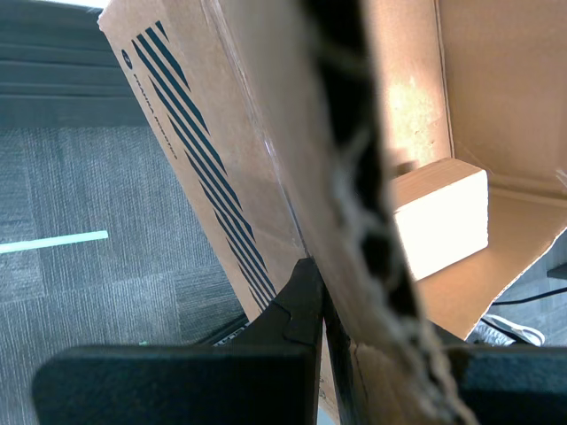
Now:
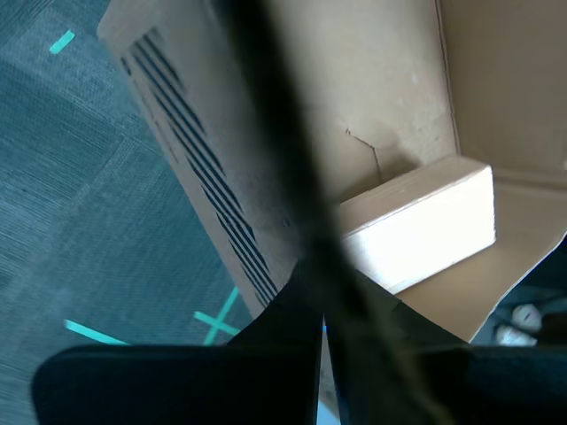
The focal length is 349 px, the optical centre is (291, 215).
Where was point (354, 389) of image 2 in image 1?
on the gripper
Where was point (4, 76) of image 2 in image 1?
out of view
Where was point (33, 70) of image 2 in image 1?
out of view
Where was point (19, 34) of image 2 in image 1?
out of view
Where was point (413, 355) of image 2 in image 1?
on the gripper
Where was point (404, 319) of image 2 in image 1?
on the gripper
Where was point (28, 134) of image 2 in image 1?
out of view
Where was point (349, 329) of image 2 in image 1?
on the gripper
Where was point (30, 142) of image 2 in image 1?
out of view
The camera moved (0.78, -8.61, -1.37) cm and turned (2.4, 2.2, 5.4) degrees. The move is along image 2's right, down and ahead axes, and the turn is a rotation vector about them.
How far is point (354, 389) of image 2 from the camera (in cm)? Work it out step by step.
Same point in image 1: it moves with the camera, so can't triangulate
Estimated depth ≈ 7.4 cm
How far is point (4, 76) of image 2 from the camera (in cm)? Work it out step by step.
Same point in image 1: out of view, so can't triangulate
Estimated depth ≈ 25.3 cm
